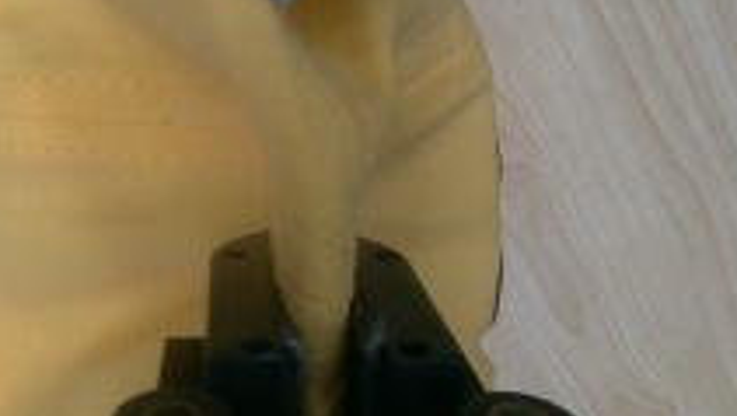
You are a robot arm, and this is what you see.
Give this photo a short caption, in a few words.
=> Black gripper pinching yellow fabric
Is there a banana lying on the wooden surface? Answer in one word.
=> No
Order the point at (539, 403) and the point at (137, 312) by distance to the camera: which is closest? Answer in a sentence.
=> The nearer to the camera, of the point at (539, 403) and the point at (137, 312), is the point at (539, 403).
What's the camera's distance to the point at (82, 176)? Answer in a sentence.
=> The depth of the point at (82, 176) is 131 mm.
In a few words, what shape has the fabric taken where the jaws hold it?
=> A narrow, upright fold
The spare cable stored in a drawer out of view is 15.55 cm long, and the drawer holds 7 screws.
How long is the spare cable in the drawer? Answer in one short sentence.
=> The spare cable is 15.55 cm long.
